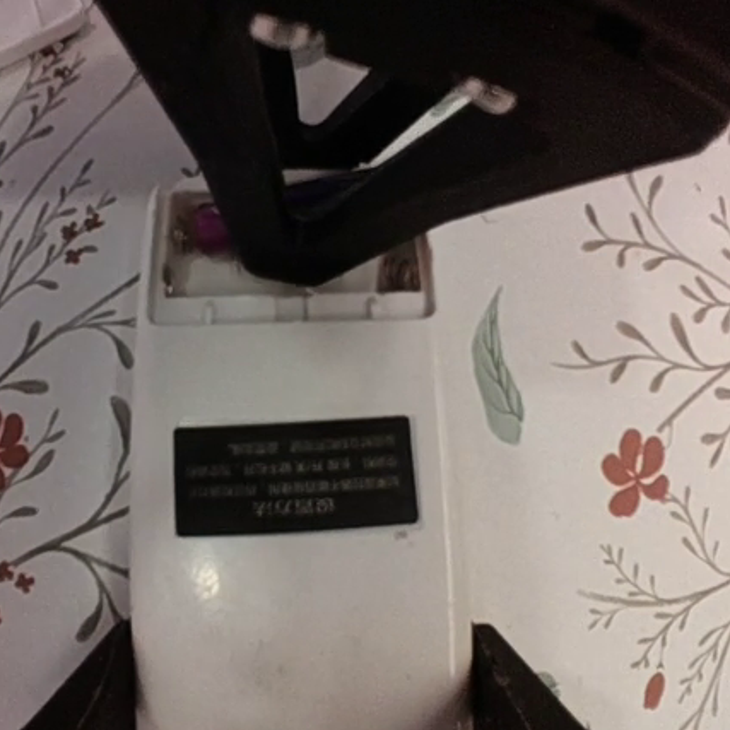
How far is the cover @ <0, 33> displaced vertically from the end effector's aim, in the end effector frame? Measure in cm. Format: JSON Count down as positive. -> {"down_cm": -11.2}
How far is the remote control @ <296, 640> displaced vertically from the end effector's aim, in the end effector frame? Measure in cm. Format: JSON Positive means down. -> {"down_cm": -1.6}
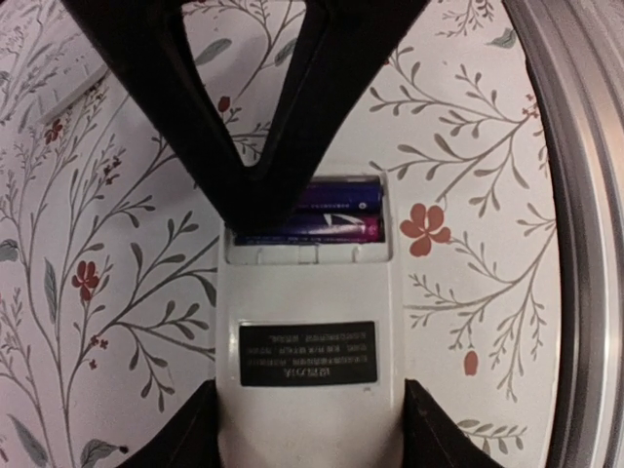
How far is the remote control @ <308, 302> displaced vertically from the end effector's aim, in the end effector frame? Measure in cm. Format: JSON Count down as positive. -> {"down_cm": -3.1}
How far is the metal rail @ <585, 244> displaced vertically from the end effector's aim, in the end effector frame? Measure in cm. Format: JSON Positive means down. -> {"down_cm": -3.4}
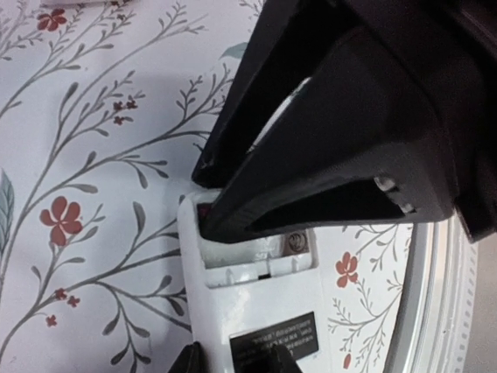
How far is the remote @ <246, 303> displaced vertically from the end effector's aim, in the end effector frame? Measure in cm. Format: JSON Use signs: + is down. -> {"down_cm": -1.7}
